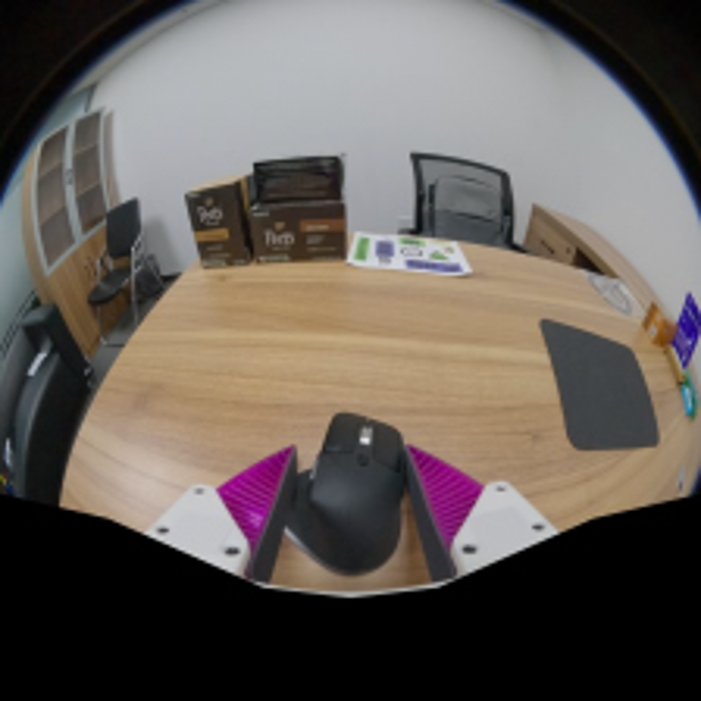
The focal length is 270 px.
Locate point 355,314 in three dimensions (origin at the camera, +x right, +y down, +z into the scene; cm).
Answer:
(0.5, -4.1, 32.3)

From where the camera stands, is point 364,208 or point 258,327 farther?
point 364,208

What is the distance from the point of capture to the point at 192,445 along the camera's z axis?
7.91 inches

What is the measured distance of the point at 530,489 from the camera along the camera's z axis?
169 mm

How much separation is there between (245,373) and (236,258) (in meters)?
0.242

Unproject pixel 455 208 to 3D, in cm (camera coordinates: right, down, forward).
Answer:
(34.2, -46.2, 76.5)

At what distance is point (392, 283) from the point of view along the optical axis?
374mm

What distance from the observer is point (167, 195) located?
1.339 m

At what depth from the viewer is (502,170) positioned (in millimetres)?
794

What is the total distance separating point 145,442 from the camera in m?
0.196

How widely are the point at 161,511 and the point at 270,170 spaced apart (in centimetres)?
43.0

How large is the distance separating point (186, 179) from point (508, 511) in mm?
2032

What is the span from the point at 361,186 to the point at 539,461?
5.150ft

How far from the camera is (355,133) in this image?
1.133m

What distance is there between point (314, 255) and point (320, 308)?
4.92 inches

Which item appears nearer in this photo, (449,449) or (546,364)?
(449,449)

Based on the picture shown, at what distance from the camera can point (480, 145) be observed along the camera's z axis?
1075 millimetres

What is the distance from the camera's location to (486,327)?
310 millimetres

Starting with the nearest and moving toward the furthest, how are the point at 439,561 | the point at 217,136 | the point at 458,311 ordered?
1. the point at 439,561
2. the point at 458,311
3. the point at 217,136

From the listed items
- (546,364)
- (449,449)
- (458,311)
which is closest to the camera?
(449,449)

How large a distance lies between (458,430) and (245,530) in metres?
0.191

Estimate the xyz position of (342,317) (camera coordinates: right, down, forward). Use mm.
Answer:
(-10, -37, 320)

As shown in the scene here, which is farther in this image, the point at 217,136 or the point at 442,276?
the point at 217,136
